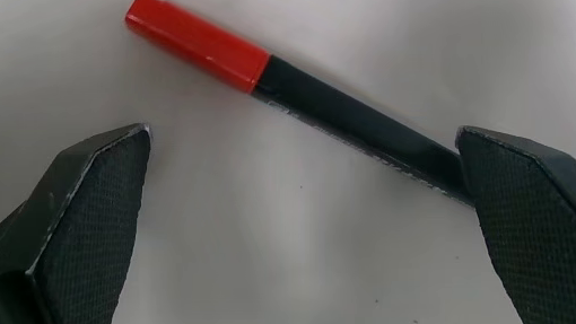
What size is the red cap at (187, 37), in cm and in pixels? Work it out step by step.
True span ≈ 3.6 cm
Edges: (130, 9), (261, 74)
Apparent span = sqrt((261 - 130)^2 + (74 - 9)^2) = 146 px
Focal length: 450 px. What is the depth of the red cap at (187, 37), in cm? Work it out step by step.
Depth = focal length * true span / apparent span = 450 * 3.6 / 146 = 11.1 cm
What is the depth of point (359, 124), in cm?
11.2
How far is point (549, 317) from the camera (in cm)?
6.9
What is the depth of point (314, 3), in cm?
13.1
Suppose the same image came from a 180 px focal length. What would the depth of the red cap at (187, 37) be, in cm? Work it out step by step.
Depth = focal length * true span / apparent span = 180 * 3.6 / 146 = 4.4 cm
